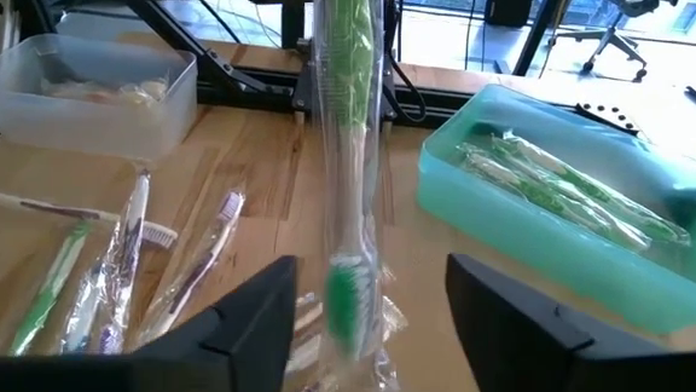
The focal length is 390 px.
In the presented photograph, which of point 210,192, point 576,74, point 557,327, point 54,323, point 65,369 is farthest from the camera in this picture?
point 576,74

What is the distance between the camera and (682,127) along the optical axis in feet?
7.62

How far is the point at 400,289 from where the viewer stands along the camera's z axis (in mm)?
319

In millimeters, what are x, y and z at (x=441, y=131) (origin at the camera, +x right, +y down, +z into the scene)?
(90, -62, 380)

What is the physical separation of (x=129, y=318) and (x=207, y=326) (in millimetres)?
255

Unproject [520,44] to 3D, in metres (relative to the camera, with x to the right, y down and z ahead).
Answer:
(1.262, -1.113, 2.888)

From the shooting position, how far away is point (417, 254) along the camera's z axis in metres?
0.35

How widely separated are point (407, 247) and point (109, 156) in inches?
12.30

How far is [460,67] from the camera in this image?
2533 millimetres

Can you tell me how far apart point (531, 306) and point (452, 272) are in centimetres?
2.9

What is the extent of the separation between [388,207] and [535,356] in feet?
1.05

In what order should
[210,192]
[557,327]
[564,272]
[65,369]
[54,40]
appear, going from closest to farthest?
1. [65,369]
2. [557,327]
3. [564,272]
4. [210,192]
5. [54,40]

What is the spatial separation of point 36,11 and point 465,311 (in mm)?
537

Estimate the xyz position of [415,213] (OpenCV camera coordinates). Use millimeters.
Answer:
(66, 17, 386)

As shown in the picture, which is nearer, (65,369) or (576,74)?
(65,369)

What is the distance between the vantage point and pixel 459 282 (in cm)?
9.6

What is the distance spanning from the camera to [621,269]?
298 millimetres

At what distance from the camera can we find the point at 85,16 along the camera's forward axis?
2.50m

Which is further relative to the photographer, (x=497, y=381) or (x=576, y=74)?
(x=576, y=74)

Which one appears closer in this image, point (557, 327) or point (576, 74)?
point (557, 327)

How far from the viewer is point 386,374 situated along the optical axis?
0.27m

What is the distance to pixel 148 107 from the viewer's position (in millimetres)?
353

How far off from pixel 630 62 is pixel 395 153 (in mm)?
3327
